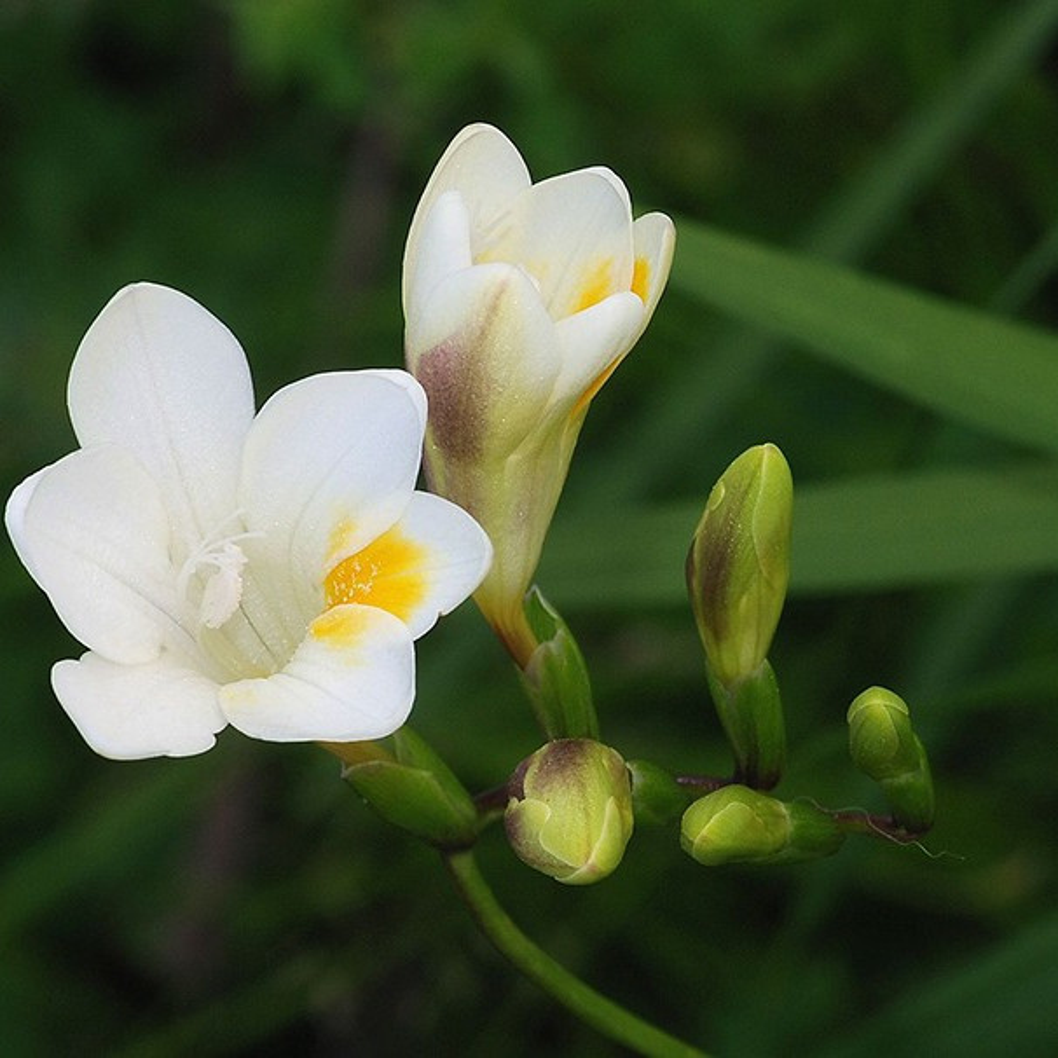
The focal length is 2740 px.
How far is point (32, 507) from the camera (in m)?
0.198
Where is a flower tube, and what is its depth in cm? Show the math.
Location: (519, 334)
Edges: (508, 140), (514, 653)
Span in pixels = √((514 − 508)² + (653 − 140)²) = 513 px
Physical span ≈ 3.9 cm
Depth = focal length × physical span / span in pixels = 2740 × 3.9 / 513 = 20.8 cm
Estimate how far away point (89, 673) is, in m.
0.198
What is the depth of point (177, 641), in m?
0.212
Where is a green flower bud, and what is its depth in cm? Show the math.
Location: (742, 563)
Edges: (725, 685), (758, 446)
Span in pixels = √((758 − 725)² + (685 − 446)²) = 241 px
Physical span ≈ 1.9 cm
Depth = focal length × physical span / span in pixels = 2740 × 1.9 / 241 = 21.6 cm
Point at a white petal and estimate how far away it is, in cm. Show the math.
Location: (166, 398)
Edges: (121, 290), (215, 528)
Span in pixels = √((215 − 121)² + (528 − 290)²) = 256 px
Physical span ≈ 2.0 cm
Depth = focal length × physical span / span in pixels = 2740 × 2.0 / 256 = 21.4 cm
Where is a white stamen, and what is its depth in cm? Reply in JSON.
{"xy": [220, 575], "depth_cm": 21.1}
